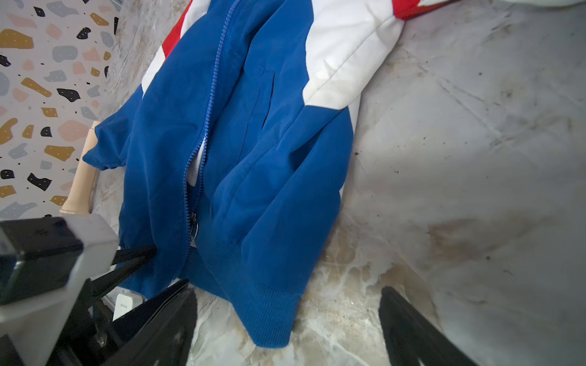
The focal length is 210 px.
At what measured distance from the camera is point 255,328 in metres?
0.151

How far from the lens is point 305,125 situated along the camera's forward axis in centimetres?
14.3

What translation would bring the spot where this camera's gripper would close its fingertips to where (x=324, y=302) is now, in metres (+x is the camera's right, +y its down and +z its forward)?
(0.029, 0.039, 0.068)

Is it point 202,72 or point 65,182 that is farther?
point 65,182

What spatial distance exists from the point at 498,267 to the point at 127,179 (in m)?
0.335

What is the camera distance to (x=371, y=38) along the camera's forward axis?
0.139m

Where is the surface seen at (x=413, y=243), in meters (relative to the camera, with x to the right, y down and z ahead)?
(0.083, 0.039, 0.137)

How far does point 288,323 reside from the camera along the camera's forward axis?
156 millimetres

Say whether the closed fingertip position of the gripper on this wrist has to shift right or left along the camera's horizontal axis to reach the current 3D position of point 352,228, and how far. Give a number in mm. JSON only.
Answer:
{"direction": "right", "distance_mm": 50}

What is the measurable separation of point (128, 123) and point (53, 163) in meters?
0.362

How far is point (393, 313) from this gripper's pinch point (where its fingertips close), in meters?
0.045

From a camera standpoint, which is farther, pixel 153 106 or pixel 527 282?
pixel 153 106

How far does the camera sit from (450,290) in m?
0.123

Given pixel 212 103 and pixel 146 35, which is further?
pixel 146 35

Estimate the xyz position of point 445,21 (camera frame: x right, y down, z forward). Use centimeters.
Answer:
(11.1, -10.6, 14.5)

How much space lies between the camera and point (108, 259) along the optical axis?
0.135 m

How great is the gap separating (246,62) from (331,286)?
222mm

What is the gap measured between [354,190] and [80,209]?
60.6 cm

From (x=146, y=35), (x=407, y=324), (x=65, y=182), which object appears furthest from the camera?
(x=65, y=182)

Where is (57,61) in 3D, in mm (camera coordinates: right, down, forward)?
(-618, -301, 549)

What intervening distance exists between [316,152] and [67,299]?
0.177 metres

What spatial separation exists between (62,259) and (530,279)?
0.249 meters

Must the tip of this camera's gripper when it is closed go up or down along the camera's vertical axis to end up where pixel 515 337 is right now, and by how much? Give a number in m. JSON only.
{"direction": "down", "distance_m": 0.026}

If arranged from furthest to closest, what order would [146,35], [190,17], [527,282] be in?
[146,35]
[190,17]
[527,282]

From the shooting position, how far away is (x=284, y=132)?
15.0 centimetres

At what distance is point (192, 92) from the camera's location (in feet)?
0.794

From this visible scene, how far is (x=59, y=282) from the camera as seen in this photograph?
115 millimetres
